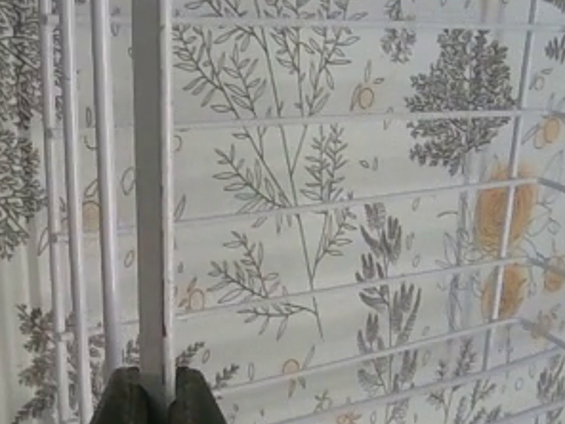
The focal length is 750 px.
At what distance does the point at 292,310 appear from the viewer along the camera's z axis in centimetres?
29.1

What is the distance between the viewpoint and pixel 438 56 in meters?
0.31

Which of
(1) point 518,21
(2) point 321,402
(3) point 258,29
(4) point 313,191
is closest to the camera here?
(3) point 258,29

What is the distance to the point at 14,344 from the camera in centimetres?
22.4

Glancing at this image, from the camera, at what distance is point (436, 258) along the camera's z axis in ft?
1.10

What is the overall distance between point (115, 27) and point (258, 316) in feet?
0.38

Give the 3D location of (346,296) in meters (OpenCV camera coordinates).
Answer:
(0.025, 0.034, 0.306)

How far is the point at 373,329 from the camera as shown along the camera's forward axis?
12.56 inches

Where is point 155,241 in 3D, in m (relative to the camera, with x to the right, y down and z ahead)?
(-0.020, 0.005, 0.116)

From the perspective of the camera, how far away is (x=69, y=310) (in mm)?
234

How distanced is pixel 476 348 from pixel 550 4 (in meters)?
0.15

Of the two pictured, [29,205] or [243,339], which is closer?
[29,205]

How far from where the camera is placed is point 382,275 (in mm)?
317

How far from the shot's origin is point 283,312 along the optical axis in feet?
0.94

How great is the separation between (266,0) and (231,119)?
0.132ft

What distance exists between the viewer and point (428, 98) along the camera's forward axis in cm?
31.3

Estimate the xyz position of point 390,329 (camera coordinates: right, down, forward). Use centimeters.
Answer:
(4.5, 5.0, 32.5)

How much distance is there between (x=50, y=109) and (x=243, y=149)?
0.233 feet

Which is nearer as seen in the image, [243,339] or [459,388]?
[243,339]

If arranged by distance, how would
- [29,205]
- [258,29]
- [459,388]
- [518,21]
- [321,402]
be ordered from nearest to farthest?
[29,205], [258,29], [321,402], [518,21], [459,388]

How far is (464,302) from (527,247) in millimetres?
44

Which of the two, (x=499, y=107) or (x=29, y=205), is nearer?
(x=29, y=205)

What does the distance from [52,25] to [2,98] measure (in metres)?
0.03
